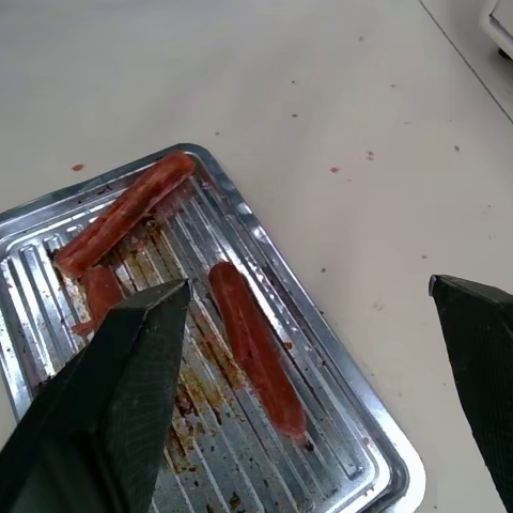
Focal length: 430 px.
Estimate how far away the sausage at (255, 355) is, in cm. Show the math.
Physical size ≈ 1.8 cm
Opposite edges: (237, 363), (275, 348)
Size in pixels = √((275 - 237)² + (363 - 348)²) = 41 px
Depth = focal length · physical size / size in pixels = 430 · 1.8 / 41 = 18.9 cm
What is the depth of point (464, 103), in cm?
30.6
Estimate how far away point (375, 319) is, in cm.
22.3
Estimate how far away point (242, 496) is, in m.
0.179
